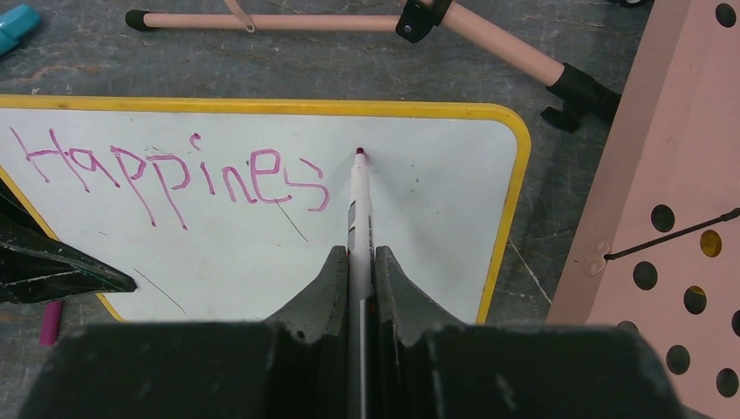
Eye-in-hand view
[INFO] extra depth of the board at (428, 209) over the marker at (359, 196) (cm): 4.1
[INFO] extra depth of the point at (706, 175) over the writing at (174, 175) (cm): 6.2
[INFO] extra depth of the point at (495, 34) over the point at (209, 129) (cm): 10.8
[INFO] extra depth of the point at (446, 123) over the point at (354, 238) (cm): 2.7
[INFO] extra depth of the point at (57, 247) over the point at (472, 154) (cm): 8.7
